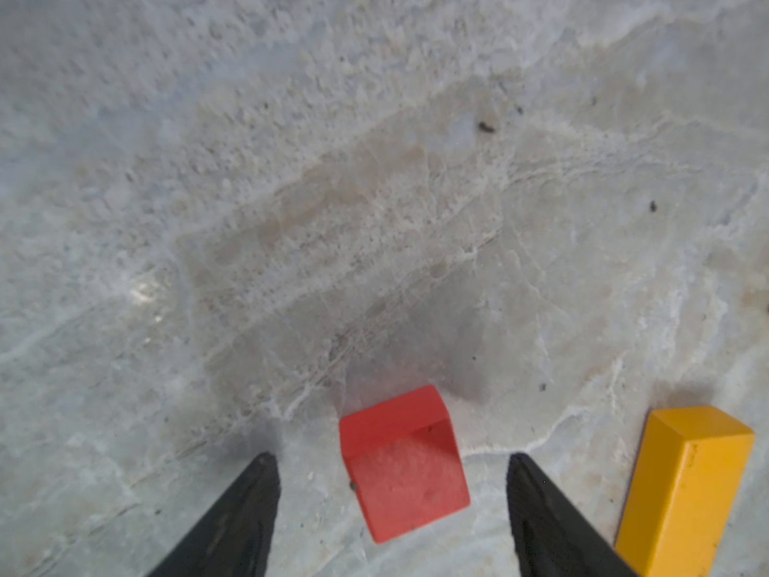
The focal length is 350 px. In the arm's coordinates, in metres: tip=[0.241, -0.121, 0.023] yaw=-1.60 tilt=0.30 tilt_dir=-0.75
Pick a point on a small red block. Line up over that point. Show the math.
Small red block: at (405, 486)
Spot straight below the gripper: (395, 466)
Gap right in the image ≈ 0.002 m
Gap up in the image ≈ -0.005 m
Image right, in the arm's axes = (cos(yaw), sin(yaw)) = (cos(-1.60), sin(-1.60)) = (-0.029, -1.000)
Image up, in the arm's axes = (-sin(yaw), cos(yaw)) = (1.000, -0.029)
Move = gap right * image right + gap up * image up = 0.002 * (-0.029, -1.000) + (-0.005) * (1.000, -0.029) = (-0.005, -0.002) m
Target = tip + move = (0.241, -0.121) + (-0.005, -0.002) = (0.236, -0.123) m
Distance to move = sqrt((-0.005)^2 + (-0.002)^2) = 0.005 m
Lined up before the move (within 0.02 m)? 0.005 < 0.02, so yes
